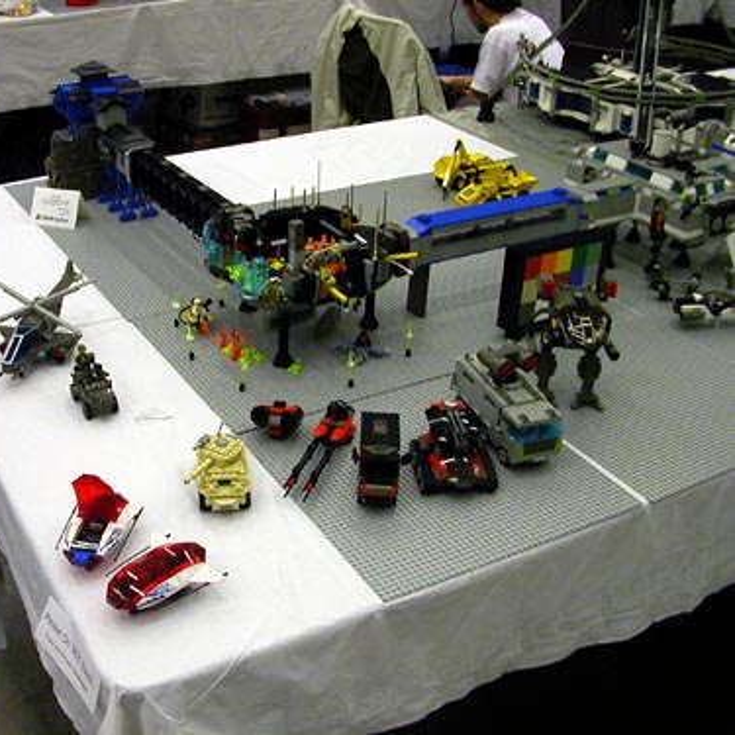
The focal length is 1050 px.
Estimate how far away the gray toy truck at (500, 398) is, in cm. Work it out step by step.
Endpoints: (478, 350), (540, 463)
Actual size ≈ 17.7 cm
Size in the image = √((540 − 478)² + (463 − 350)²) = 129 px
Distance = focal length × actual size / size in the image = 1050 × 17.7 / 129 = 144.1 cm
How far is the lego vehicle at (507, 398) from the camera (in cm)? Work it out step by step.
Endpoints: (475, 351), (543, 462)
Actual size ≈ 17.8 cm
Size in the image = √((543 − 475)² + (462 − 351)²) = 130 px
Distance = focal length × actual size / size in the image = 1050 × 17.8 / 130 = 143.8 cm
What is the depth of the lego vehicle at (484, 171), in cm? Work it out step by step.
Endpoints: (441, 156), (526, 193)
Actual size ≈ 20.0 cm
Size in the image = √((526 − 441)² + (193 − 156)²) = 93 px
Distance = focal length × actual size / size in the image = 1050 × 20.0 / 93 = 225.8 cm
